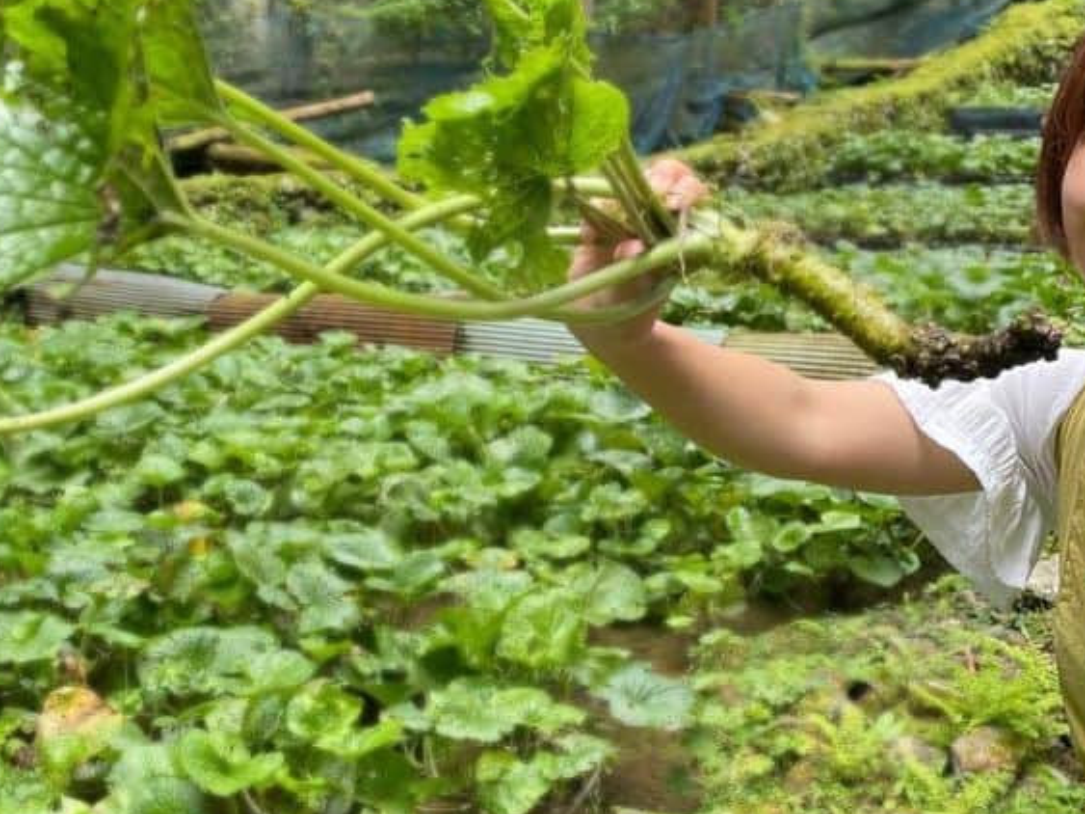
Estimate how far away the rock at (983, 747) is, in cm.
302.0
